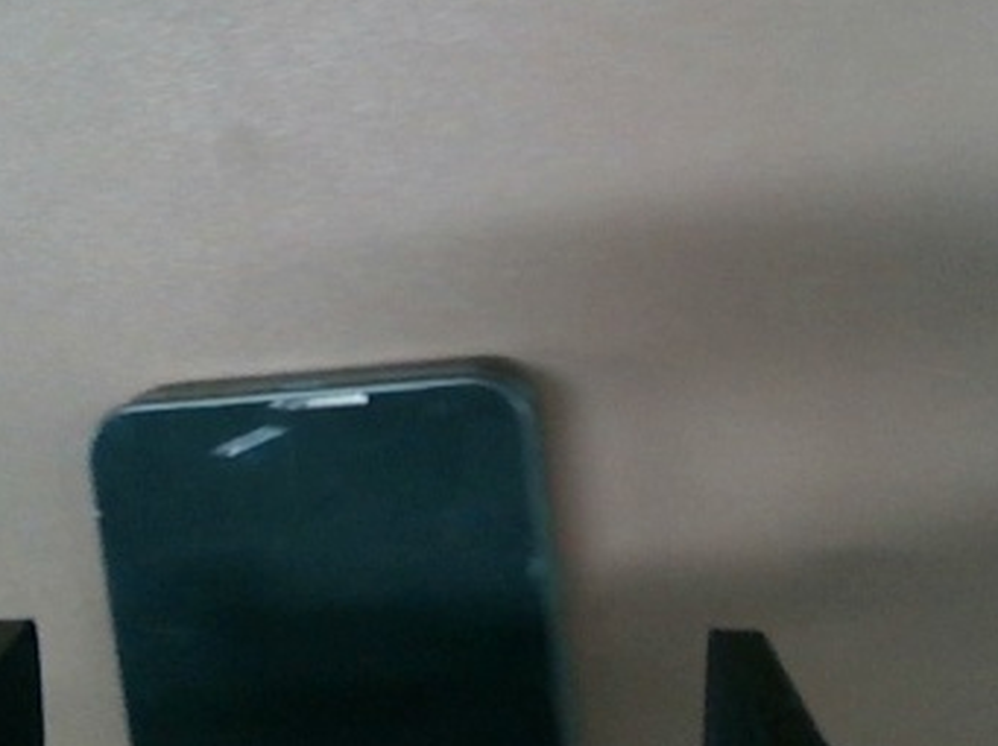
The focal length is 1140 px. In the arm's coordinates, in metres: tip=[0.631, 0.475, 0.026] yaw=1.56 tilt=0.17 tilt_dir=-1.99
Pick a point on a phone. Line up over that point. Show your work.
Phone: at (338, 630)
Going straight down, the gripper lands at: (405, 614)
Gap right in the picture: about -0.011 m
Gap up in the picture: about -0.003 m
Picture right, in the arm's axes = (cos(yaw), sin(yaw)) = (cos(1.56), sin(1.56)) = (0.011, 1.000)
Picture up, in the arm's axes = (-sin(yaw), cos(yaw)) = (-1.000, 0.011)
Move = gap right * picture right + gap up * picture up = -0.011 * (0.011, 1.000) + (-0.003) * (-1.000, 0.011) = (0.003, -0.011) m
Goal = tip + move = (0.631, 0.475) + (0.003, -0.011) = (0.634, 0.464) m
Length of the move = sqrt(0.003^2 + (-0.011)^2) = 0.011 m
Lined up to begin with (within 0.02 m)? 0.011 < 0.02, so yes
